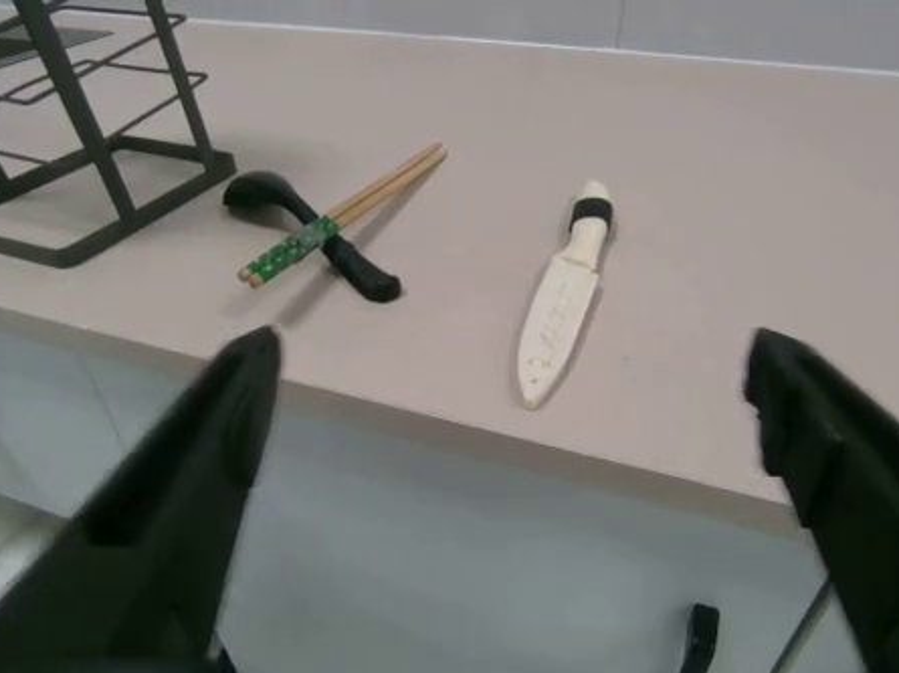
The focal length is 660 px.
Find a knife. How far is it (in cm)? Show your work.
Position in the image: (570, 279)
Edges: (540, 285), (589, 305)
Apparent size = sqrt((589 - 540)^2 + (305 - 285)^2) = 53 px
True size ≈ 2.7 cm
Depth = focal length * true size / apparent size = 660 * 2.7 / 53 = 33.6 cm
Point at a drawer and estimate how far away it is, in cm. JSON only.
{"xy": [37, 453], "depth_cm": 46.3}
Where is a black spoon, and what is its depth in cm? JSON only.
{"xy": [257, 190], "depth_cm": 39.3}
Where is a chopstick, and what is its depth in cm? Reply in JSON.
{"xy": [320, 231], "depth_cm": 34.3}
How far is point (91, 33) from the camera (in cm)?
82.0
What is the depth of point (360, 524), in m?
0.366
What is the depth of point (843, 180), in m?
0.452
